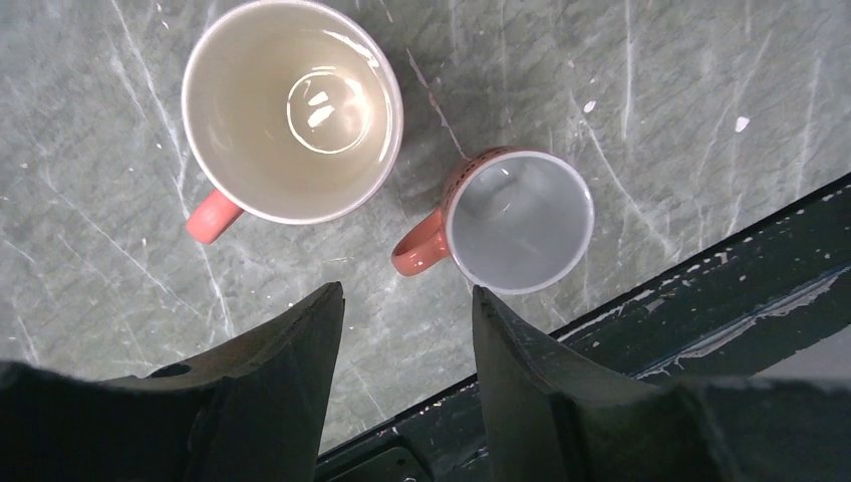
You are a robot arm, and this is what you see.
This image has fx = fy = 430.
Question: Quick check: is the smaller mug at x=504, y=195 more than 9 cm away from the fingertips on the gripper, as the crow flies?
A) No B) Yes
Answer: B) Yes

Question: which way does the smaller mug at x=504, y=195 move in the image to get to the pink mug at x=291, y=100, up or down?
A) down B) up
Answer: B) up

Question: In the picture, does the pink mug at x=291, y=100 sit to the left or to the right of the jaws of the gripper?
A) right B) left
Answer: B) left

